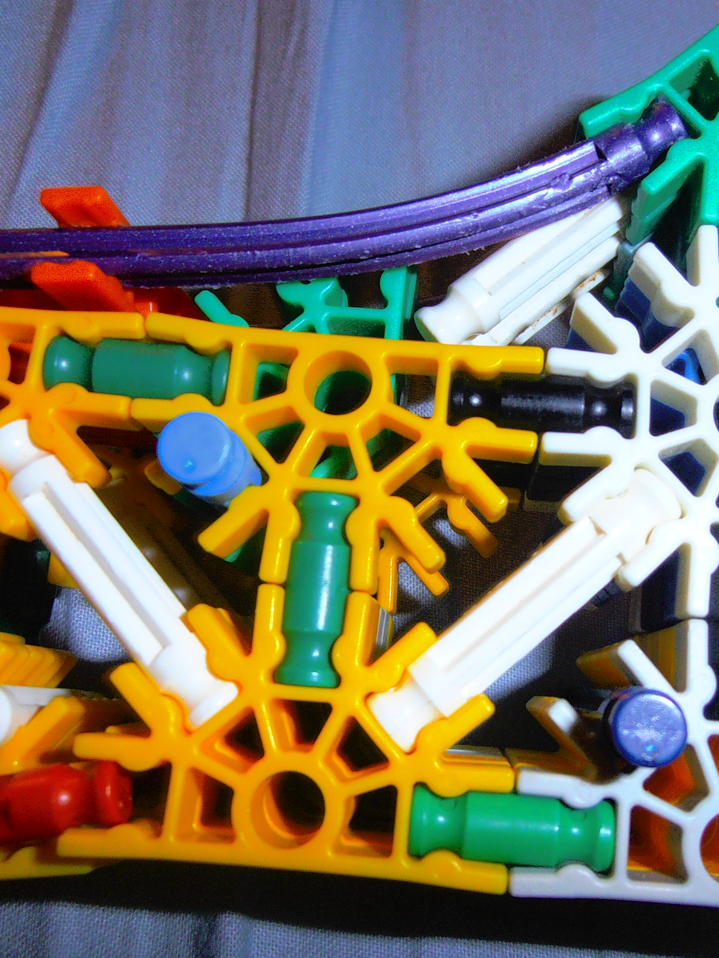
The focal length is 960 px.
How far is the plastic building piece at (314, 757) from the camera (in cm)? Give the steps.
Endpoints: (73, 742), (516, 778)
Physical size ≈ 3.9 cm
Size in pixels = sqrt((516 - 73)^2 + (778 - 742)^2) = 444 px
Depth = focal length * physical size / size in pixels = 960 * 3.9 / 444 = 8.4 cm
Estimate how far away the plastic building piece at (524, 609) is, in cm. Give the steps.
Endpoints: (384, 727), (669, 487)
Physical size ≈ 3.4 cm
Size in pixels = sqrt((669 - 384)^2 + (727 - 487)^2) = 373 px
Depth = focal length * physical size / size in pixels = 960 * 3.4 / 373 = 8.8 cm
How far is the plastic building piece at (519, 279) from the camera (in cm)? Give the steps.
Endpoints: (428, 339), (619, 197)
Physical size ≈ 2.5 cm
Size in pixels = sqrt((619 - 428)^2 + (339 - 197)^2) = 238 px
Depth = focal length * physical size / size in pixels = 960 * 2.5 / 238 = 10.1 cm
